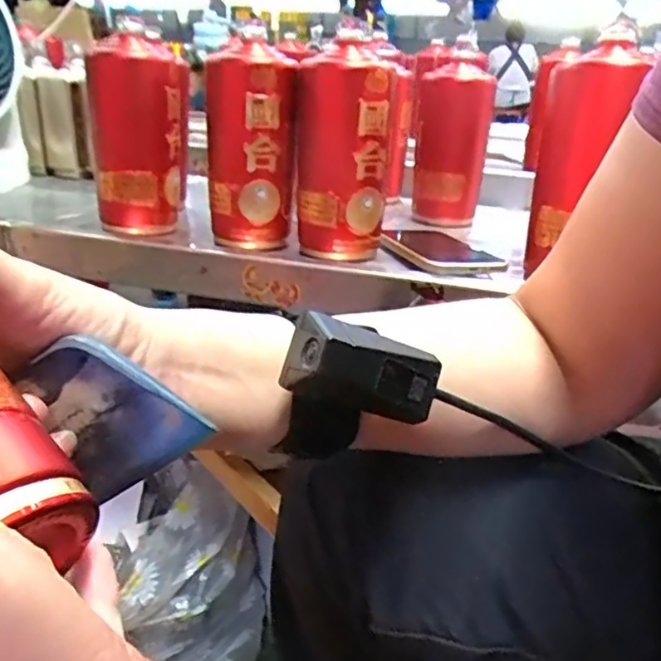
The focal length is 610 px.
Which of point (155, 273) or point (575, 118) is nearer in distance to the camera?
point (575, 118)

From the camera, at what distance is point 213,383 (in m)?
0.26

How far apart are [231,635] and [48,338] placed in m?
0.76

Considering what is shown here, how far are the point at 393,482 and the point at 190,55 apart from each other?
1.72 metres

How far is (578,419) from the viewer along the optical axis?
324mm

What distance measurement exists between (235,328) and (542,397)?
0.527 ft

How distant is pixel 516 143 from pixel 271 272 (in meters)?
0.96

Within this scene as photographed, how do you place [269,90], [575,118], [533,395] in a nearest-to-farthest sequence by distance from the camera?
1. [533,395]
2. [575,118]
3. [269,90]

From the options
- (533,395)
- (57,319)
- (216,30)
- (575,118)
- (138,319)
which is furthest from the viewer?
(216,30)

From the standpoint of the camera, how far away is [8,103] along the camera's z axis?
2.798ft

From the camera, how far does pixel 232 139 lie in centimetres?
53.5

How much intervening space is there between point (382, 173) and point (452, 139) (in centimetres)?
18.5

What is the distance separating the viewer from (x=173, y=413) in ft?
0.72

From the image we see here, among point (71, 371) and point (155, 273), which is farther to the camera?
point (155, 273)

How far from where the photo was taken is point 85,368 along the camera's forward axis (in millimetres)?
214

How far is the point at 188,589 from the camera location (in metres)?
0.74

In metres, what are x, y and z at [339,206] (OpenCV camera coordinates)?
(0.008, -0.107, 0.531)

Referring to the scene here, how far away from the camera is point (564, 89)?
465 mm

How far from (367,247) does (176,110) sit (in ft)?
0.76

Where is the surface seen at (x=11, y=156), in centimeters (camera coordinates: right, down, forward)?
(-42.9, -23.4, 82.4)

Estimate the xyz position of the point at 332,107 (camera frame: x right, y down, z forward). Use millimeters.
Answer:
(2, -195, 536)

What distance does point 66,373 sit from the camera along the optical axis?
0.22 meters

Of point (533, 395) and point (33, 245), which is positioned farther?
point (33, 245)
